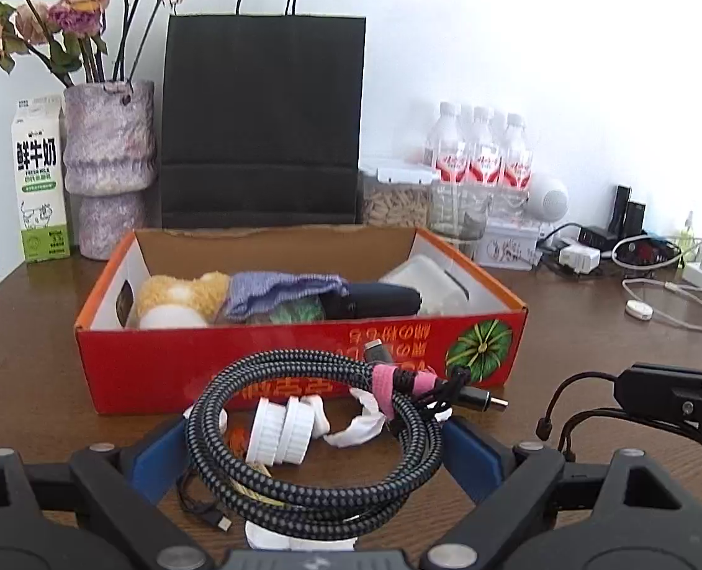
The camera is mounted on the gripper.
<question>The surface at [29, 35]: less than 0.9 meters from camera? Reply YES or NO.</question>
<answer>YES</answer>
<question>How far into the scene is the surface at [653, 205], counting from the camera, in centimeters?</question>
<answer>The depth is 85.1 centimeters.</answer>
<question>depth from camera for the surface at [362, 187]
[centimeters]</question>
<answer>About 61.2 centimeters from the camera.</answer>
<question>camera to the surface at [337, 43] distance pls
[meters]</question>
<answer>I'd say 0.523 meters.</answer>
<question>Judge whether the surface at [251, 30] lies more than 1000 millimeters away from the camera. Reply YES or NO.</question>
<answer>NO</answer>
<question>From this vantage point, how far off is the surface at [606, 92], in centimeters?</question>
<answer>The depth is 73.4 centimeters.</answer>
